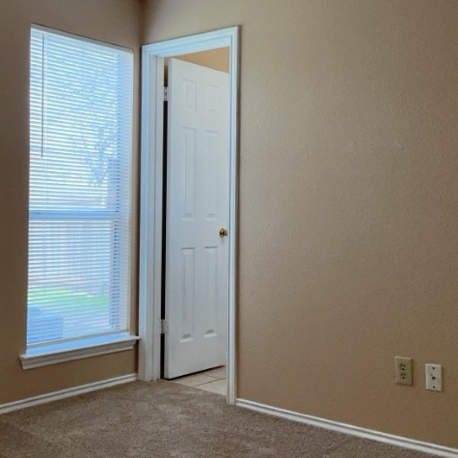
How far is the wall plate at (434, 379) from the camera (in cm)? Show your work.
Edges: (433, 363), (433, 391)
Actual span ~ 12.5 cm
Span in the image = 391 - 363 = 28 px
Focal length ~ 690 px
Distance from the camera = focal length * actual span / span in the image = 690 * 12.5 / 28 = 308.0 cm
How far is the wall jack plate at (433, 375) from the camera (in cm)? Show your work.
Edges: (433, 363), (433, 391)
Actual span ~ 12.5 cm
Span in the image = 391 - 363 = 28 px
Distance from the camera = focal length * actual span / span in the image = 690 * 12.5 / 28 = 308.0 cm
